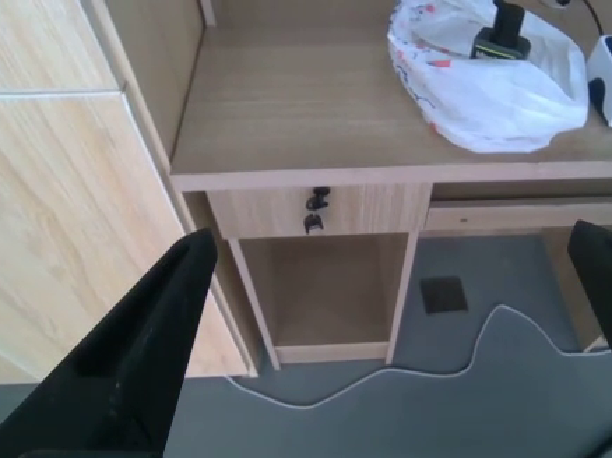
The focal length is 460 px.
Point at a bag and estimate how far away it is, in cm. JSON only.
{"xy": [498, 104], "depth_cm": 53.0}
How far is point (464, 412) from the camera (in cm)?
108.0
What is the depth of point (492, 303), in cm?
123.5
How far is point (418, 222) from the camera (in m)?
0.67
